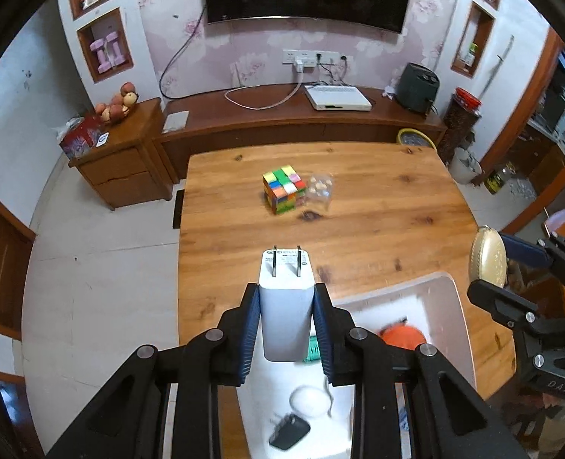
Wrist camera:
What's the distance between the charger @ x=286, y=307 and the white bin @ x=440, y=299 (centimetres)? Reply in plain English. Roughly 30.0 cm.
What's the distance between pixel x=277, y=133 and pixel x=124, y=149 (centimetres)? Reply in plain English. Roughly 75.0 cm.
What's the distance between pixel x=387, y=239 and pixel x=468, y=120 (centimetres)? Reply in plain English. Roughly 136.4 cm.
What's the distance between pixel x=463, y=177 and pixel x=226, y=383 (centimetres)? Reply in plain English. Roughly 186.8 cm.
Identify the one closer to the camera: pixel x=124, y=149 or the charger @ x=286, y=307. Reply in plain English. Looks like the charger @ x=286, y=307.
